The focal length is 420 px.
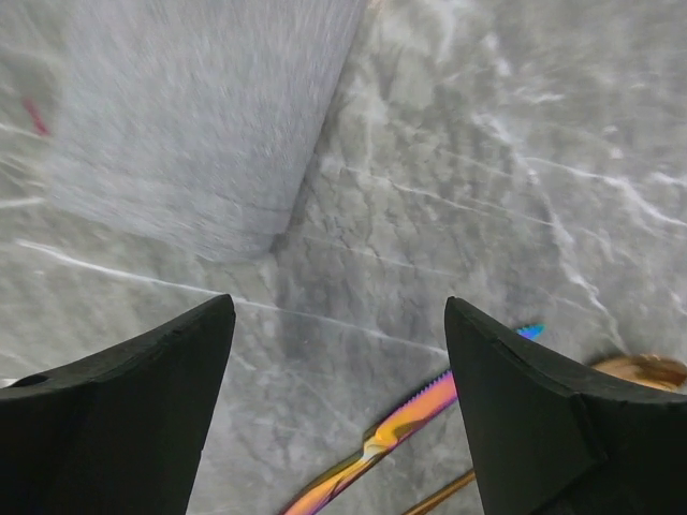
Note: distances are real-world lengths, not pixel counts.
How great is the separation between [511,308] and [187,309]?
0.158m

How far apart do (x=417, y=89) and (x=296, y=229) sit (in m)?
0.076

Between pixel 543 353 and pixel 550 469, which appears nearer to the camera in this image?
pixel 550 469

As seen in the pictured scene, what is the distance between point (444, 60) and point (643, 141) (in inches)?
3.73

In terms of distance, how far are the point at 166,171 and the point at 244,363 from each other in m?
0.101

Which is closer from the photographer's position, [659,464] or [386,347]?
[659,464]

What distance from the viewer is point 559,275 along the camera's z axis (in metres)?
0.204

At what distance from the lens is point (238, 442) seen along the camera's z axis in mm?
237

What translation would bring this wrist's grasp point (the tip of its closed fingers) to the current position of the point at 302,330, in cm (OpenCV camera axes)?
(-1.9, 1.9, 5.9)

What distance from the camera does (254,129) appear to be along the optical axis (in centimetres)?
16.8

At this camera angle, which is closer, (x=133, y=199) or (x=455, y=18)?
(x=455, y=18)

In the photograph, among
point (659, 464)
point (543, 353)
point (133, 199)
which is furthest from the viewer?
point (133, 199)

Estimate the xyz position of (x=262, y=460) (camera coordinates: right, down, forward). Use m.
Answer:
(-0.052, 0.119, 0.243)

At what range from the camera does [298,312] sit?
20.4 cm

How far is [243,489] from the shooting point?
25.3 cm

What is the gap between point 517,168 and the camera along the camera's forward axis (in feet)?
0.594

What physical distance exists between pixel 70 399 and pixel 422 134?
149 mm

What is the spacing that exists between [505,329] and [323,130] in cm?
10.5

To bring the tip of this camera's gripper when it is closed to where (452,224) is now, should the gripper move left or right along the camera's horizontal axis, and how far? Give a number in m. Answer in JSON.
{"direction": "right", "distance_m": 0.051}

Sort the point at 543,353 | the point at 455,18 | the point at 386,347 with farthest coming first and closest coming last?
the point at 386,347 → the point at 455,18 → the point at 543,353

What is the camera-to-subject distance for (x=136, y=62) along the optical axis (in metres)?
0.156

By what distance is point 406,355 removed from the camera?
0.717 ft

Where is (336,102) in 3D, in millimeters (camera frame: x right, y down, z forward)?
(-6, -60, 166)

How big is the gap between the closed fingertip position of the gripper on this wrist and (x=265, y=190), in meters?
0.063

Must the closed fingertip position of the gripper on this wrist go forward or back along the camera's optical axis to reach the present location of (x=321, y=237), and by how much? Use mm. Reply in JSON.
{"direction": "forward", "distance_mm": 39}

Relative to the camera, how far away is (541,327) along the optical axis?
0.705 feet

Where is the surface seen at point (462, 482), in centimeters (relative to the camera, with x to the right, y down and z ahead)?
(6.8, 14.1, 25.9)
